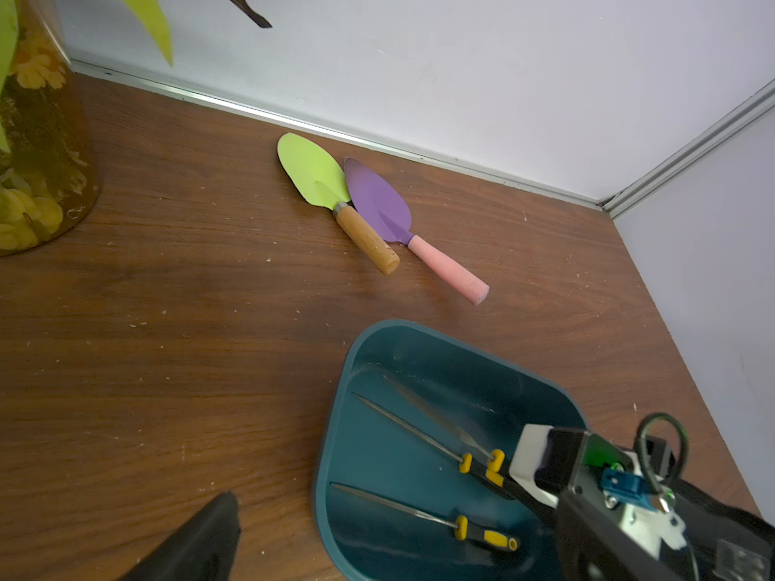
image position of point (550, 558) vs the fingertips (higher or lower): Lower.
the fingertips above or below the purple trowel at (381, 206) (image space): Below.
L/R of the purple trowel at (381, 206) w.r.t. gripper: Left.
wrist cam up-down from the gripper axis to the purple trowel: Up: 0.8in.
